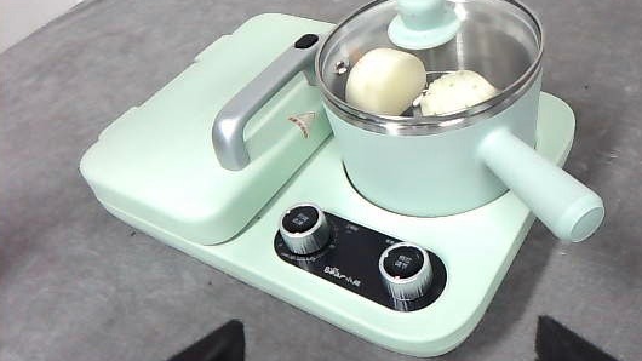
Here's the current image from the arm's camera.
### Along the gripper's pointing direction, how far is the fingertip plane from the green knob @ (x=422, y=13) (centimetres)? Leave out the unit.
25.8

### Left or right of the claw is the green knob @ (x=422, y=13)?
right

